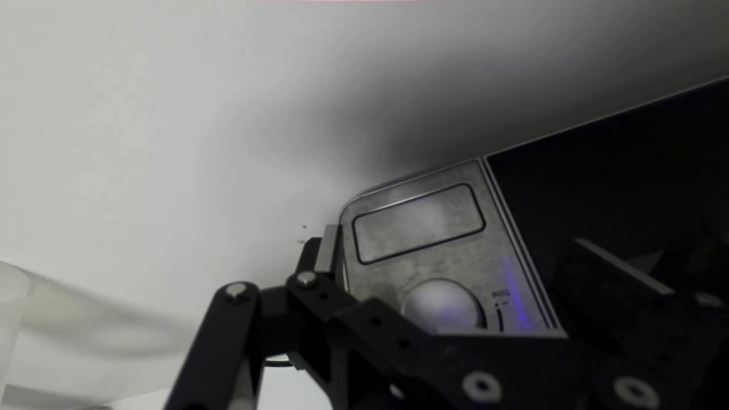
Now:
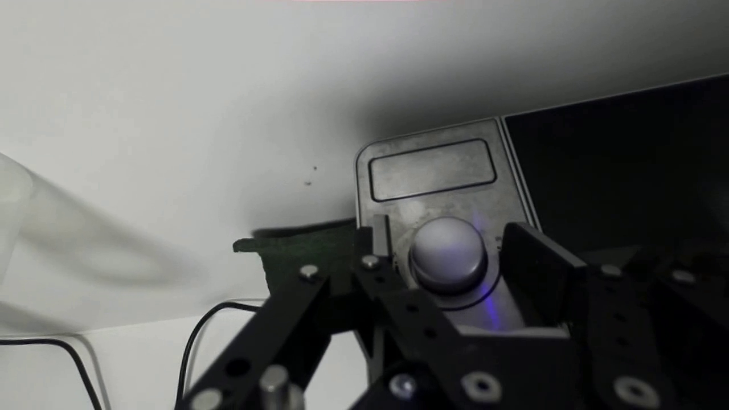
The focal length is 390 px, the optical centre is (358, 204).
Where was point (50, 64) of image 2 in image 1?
[20, 174]
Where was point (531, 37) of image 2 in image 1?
[498, 75]
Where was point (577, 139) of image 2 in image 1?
[565, 172]
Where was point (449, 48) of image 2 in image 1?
[414, 99]
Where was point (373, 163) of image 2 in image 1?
[357, 222]
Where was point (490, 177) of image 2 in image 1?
[478, 225]
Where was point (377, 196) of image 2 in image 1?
[363, 258]
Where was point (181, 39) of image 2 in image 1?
[142, 132]
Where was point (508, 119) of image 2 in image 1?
[490, 159]
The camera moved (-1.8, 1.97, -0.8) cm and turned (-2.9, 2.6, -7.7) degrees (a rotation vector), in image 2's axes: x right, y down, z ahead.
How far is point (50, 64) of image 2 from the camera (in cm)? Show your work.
In image 1: (20, 174)
Lens distortion: small
Corrected for the turn = (20, 174) rotated by (2.9, -2.6, 7.7) degrees = (-6, 104)
Parallax in x = -6 - 50 = -56 px
Pixels from centre = -6 - 358 = -364 px
Depth = (focal length · move right - pixels from centre · move ahead) / parallax = (390 · (-1.8) - (-364) · (-0.8)) / (-56) = (-702 - 291.2) / (-56) = -993.2 / (-56) = 17.7 cm
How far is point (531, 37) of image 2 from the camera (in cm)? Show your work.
In image 1: (498, 75)
Lens distortion: small
Corrected for the turn = (498, 75) rotated by (2.9, -2.6, 7.7) degrees = (498, 74)
Parallax in y = 74 - 37 = 37 px
Pixels from centre = 74 - 204 = -130 px
Depth = (focal length · move down - pixels from centre · move ahead) / parallax = (390 · 1.97 - (-130) · (-0.8)) / 37 = (768.3 - 104) / 37 = 664.3 / 37 = 18.0 cm
